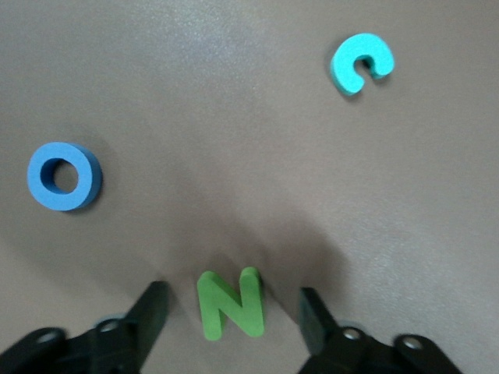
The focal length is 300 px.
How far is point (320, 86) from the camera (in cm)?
13.8
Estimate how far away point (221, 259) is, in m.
0.148
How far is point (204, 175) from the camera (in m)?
0.145
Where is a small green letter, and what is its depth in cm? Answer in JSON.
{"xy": [221, 301], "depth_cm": 14.2}
